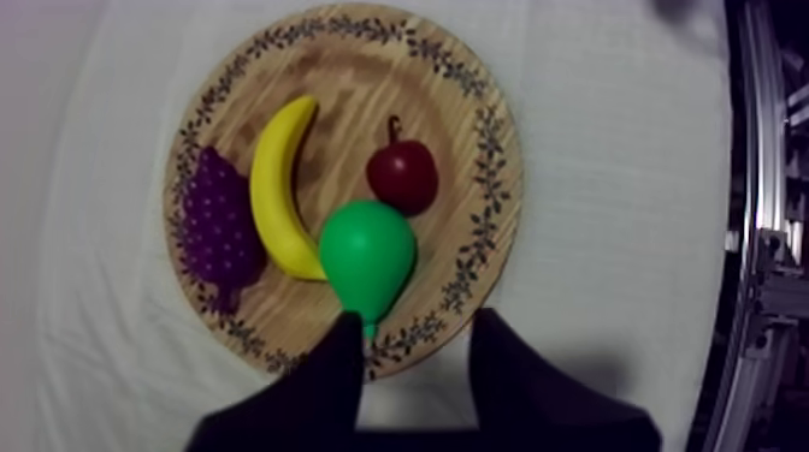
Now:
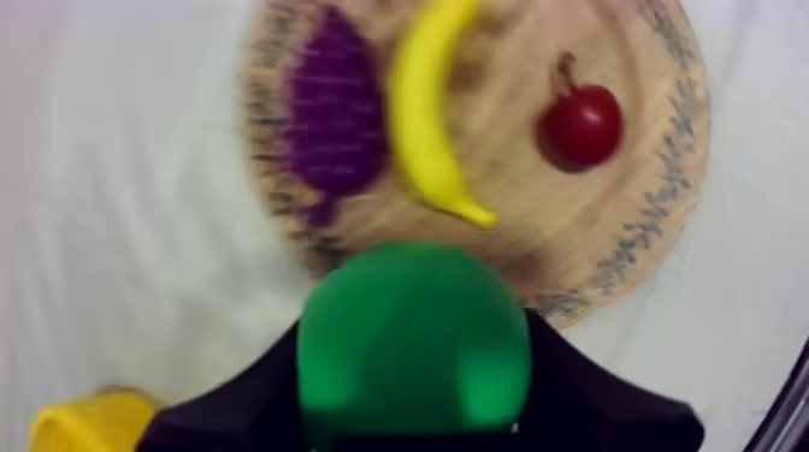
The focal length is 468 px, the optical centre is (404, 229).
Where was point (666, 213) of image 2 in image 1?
[494, 227]
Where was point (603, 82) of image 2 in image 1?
[417, 136]
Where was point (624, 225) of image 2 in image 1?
[459, 249]
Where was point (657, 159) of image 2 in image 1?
[474, 183]
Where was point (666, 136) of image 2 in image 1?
[477, 161]
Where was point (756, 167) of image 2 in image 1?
[586, 155]
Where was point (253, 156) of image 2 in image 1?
[182, 271]
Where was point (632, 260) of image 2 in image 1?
[474, 277]
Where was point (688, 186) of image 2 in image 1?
[508, 197]
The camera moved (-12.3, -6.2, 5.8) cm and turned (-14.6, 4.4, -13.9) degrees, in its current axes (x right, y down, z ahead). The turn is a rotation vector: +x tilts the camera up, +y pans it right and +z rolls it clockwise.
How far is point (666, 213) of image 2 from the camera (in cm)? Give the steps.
Same point in image 1: (494, 227)
Lens distortion: too large to triangulate
Depth ≈ 27.3 cm
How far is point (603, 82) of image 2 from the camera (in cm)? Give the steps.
Same point in image 1: (417, 136)
Lens distortion: too large to triangulate
Depth ≈ 28.0 cm
